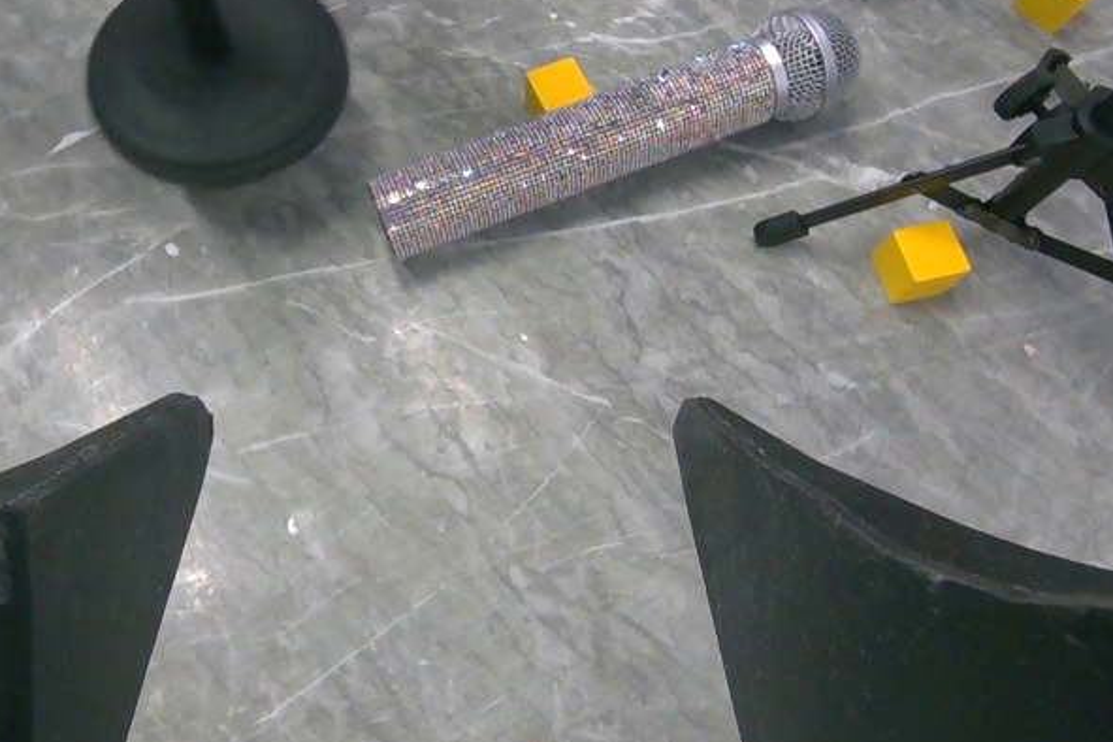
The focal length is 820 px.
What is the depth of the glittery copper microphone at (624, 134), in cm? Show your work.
Physical span: about 22.2 cm
Endpoints: (386, 232), (853, 41)
Span in the image = sqrt((853 - 386)^2 + (232 - 41)^2) = 505 px
Distance = focal length * physical span / span in the image = 820 * 22.2 / 505 = 36.0 cm
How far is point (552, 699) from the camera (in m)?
0.31
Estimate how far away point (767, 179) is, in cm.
38.7
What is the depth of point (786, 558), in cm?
9.9
